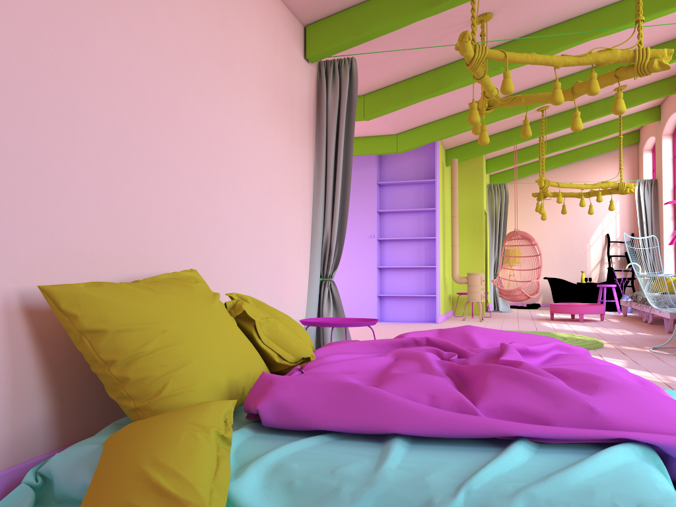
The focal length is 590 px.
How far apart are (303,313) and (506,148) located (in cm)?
831

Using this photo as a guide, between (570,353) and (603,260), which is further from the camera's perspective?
(603,260)

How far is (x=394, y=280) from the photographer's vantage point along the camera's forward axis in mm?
9909

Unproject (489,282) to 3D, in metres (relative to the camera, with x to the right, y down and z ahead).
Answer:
(3.23, 0.48, 12.46)

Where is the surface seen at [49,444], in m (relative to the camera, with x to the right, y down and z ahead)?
(-1.11, 0.71, 2.26)

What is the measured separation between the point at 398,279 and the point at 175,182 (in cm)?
708

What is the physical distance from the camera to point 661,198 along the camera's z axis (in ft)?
37.9

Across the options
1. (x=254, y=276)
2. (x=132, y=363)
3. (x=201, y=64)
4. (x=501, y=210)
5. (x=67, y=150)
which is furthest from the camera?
(x=501, y=210)

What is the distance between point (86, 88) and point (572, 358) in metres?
2.51

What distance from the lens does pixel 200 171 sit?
3.36m

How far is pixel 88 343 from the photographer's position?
2.08 metres

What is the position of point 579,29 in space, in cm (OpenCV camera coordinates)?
(260, -248, 628)

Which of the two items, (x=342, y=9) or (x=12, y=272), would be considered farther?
(x=342, y=9)

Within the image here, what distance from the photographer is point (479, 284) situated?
32.6 feet

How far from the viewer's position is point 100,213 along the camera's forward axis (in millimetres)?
2546

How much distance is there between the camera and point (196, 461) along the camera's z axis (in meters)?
1.65

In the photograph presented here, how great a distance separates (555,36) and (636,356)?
3.47 metres

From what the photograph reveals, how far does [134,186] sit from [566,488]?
2.20 metres

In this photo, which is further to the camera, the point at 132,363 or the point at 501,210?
the point at 501,210

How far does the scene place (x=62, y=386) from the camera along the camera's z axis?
2.33m

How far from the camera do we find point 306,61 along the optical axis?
16.8 ft

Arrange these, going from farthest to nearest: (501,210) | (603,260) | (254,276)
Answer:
(603,260)
(501,210)
(254,276)

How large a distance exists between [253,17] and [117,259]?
2.23 m
